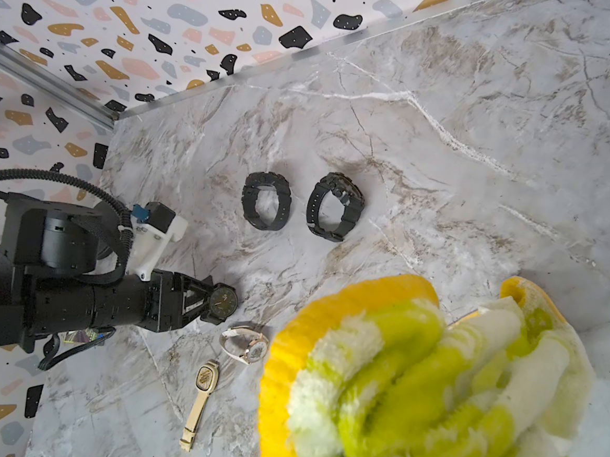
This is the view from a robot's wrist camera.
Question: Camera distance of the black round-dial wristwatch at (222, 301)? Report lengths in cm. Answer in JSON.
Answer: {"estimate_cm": 51.1}

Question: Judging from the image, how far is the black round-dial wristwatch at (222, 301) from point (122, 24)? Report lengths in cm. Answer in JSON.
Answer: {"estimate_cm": 49.6}

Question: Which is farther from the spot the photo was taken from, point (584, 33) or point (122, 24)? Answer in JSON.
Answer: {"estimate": "point (122, 24)"}

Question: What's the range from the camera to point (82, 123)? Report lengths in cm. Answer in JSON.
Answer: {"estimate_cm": 91.8}

